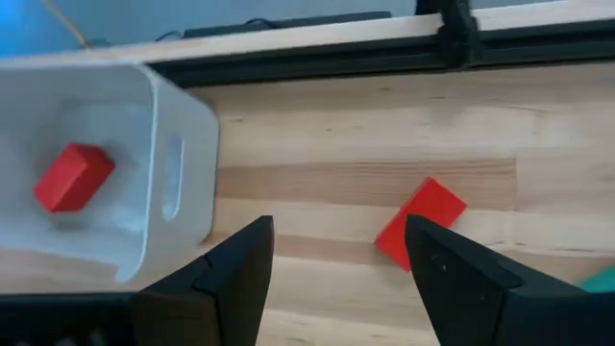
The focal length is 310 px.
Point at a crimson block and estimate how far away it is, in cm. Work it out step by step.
Pixel: (73, 177)
Edges: (47, 211), (98, 147)
Size in the image = sqrt((98 - 47)^2 + (211 - 147)^2) = 82 px
Real size ≈ 6.9 cm
Depth = focal length * real size / size in the image = 310 * 6.9 / 82 = 26.1 cm
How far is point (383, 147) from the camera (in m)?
0.241
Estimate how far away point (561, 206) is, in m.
0.210
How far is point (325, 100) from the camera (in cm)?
25.4
